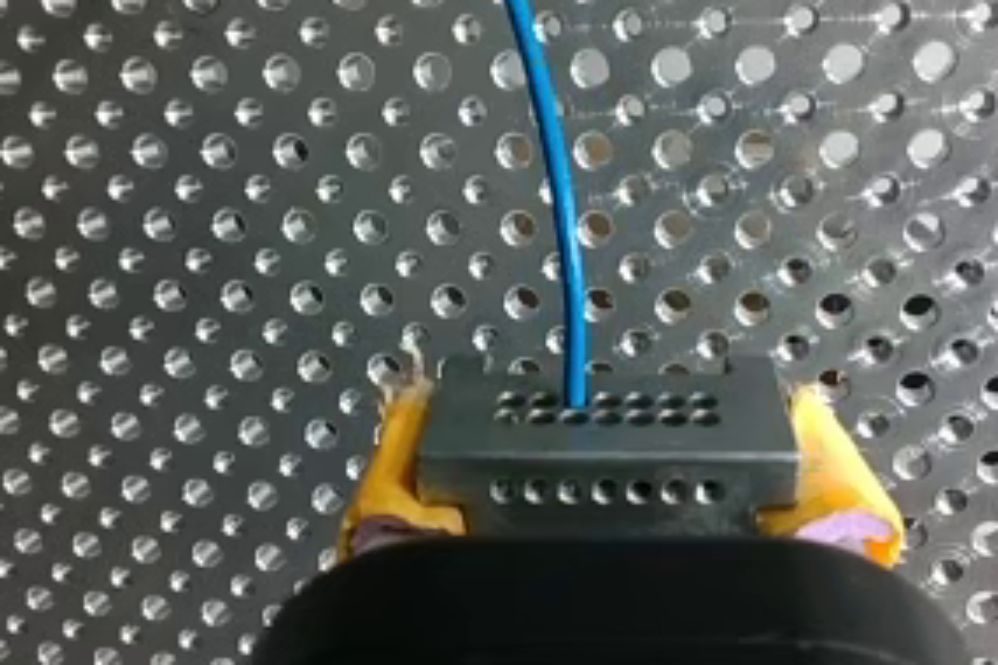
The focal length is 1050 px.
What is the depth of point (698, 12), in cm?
24.8
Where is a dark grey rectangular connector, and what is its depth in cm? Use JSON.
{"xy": [660, 463], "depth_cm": 10.9}
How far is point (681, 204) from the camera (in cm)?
26.2
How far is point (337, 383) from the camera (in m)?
0.29
